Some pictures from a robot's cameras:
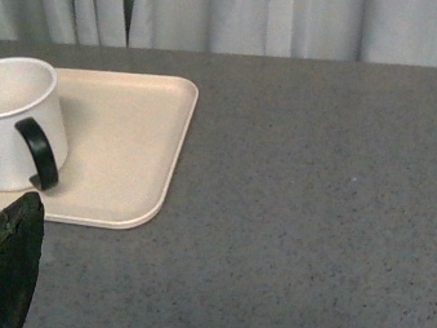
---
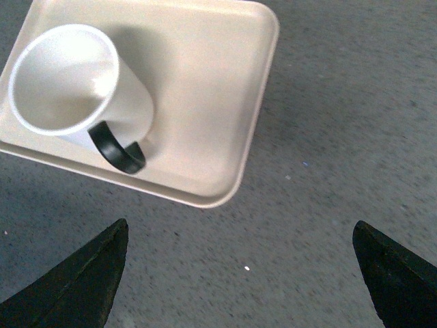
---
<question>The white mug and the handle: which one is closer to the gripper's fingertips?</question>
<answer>the handle</answer>
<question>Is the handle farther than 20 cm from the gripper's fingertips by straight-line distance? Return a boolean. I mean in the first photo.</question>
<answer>true</answer>
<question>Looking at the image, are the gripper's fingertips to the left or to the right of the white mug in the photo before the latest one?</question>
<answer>right</answer>
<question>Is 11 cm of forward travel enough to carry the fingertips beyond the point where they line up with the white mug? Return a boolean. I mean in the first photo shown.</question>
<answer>false</answer>
